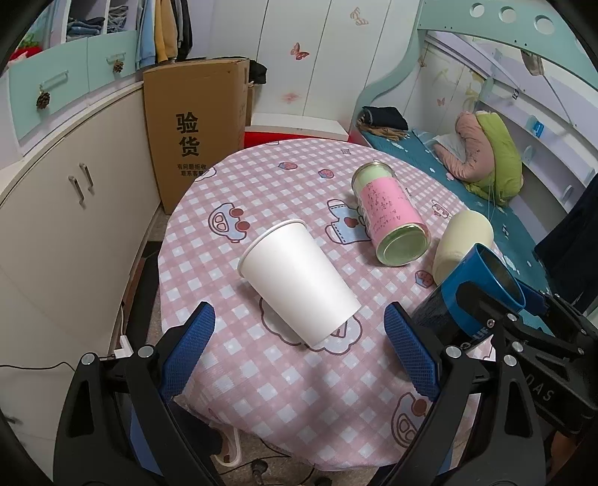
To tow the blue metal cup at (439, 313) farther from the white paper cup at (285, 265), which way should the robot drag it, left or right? right
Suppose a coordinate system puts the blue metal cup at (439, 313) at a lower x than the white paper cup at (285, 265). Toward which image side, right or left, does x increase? left
